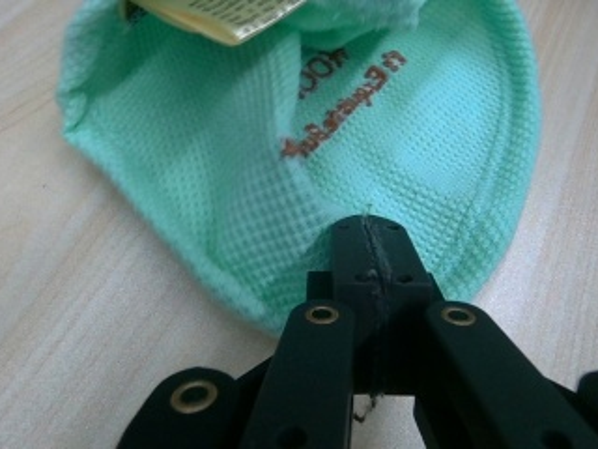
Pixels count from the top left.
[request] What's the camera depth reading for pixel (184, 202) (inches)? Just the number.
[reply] 3.9
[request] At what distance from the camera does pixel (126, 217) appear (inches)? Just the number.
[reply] 4.4
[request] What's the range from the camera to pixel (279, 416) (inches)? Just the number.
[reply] 2.0
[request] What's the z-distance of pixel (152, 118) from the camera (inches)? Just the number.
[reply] 4.2
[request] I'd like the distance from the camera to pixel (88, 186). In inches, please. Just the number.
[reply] 4.7
